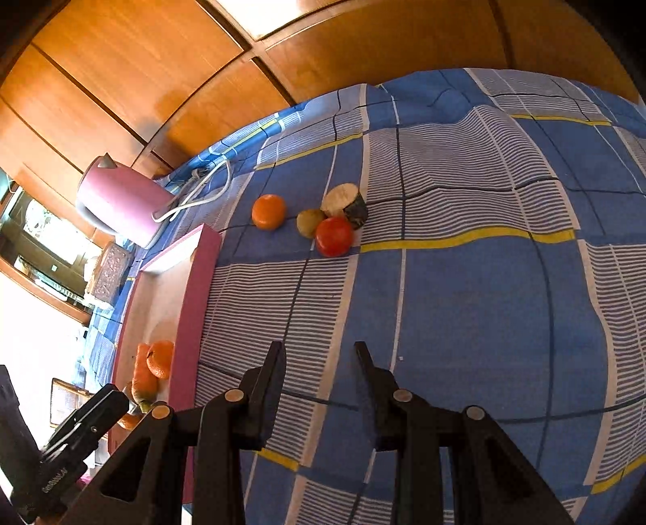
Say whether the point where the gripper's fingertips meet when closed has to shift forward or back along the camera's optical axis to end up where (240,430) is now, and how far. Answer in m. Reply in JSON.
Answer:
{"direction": "back", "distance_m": 0.066}

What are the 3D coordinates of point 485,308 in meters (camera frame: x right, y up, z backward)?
(0.092, -0.015, -0.114)

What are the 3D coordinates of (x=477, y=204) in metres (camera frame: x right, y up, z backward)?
(0.112, 0.054, -0.143)

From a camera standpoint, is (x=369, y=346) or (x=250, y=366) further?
(x=250, y=366)

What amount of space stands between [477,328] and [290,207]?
0.671 feet

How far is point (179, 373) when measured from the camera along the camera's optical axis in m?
0.180

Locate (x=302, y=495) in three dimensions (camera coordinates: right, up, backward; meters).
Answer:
(-0.010, -0.130, -0.109)

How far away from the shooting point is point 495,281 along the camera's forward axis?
116mm

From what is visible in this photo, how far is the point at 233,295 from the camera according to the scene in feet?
0.736

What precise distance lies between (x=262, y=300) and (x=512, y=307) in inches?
7.20

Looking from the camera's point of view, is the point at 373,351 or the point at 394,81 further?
the point at 394,81

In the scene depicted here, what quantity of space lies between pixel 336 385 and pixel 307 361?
0.027 metres

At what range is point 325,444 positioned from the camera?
0.122 metres

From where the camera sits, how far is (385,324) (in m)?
0.143

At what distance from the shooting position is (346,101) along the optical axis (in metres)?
0.271

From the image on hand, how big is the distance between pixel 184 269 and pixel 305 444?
0.265 meters

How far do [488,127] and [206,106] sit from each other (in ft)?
1.560

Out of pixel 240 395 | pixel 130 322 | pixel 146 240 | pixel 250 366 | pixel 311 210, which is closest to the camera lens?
pixel 240 395

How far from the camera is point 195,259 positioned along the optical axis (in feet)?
0.768

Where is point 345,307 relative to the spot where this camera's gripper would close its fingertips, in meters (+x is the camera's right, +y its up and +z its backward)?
(0.017, 0.019, -0.035)

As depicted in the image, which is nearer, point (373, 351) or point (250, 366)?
point (373, 351)

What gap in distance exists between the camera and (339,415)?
0.128 m

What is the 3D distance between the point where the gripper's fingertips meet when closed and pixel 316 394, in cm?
3.5

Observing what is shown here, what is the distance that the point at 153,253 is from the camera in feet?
1.406

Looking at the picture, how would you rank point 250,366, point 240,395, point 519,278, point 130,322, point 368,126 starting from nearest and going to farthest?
1. point 240,395
2. point 519,278
3. point 250,366
4. point 368,126
5. point 130,322

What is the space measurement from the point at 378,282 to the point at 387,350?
46 mm

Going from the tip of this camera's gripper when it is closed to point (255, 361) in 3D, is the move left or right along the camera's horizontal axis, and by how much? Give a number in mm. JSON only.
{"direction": "left", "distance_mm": 48}
